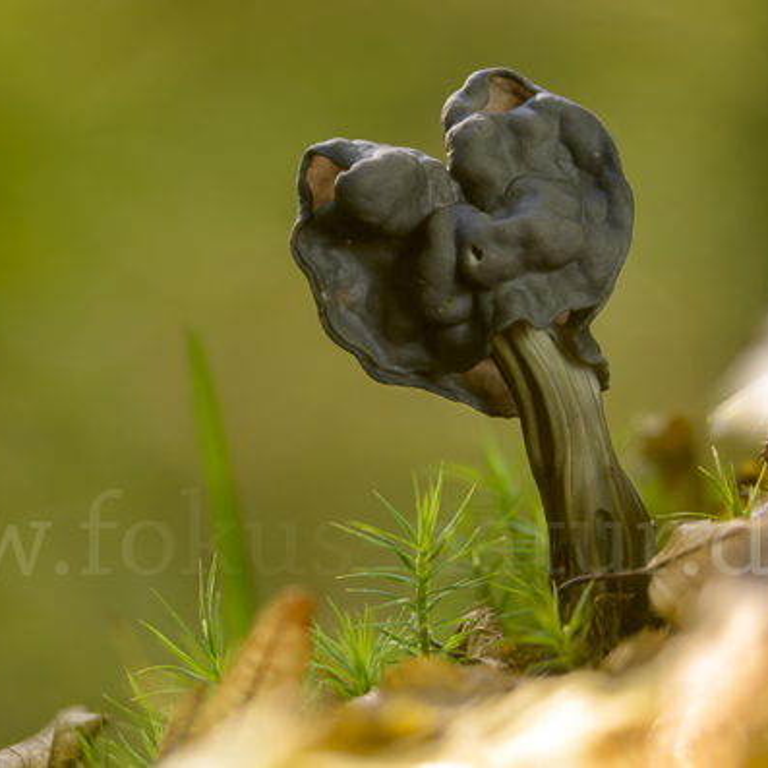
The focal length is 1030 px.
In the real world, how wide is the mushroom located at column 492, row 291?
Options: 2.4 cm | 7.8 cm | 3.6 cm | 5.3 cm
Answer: 3.6 cm
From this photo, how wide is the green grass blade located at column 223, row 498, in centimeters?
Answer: 0.3 cm
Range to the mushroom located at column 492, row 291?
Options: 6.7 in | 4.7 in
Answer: 4.7 in
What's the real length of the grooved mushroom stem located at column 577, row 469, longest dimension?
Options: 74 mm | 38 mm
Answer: 38 mm
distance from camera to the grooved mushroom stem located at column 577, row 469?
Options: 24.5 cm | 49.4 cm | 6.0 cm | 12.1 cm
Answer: 12.1 cm
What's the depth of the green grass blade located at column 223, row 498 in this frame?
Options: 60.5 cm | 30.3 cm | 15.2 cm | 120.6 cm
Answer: 15.2 cm
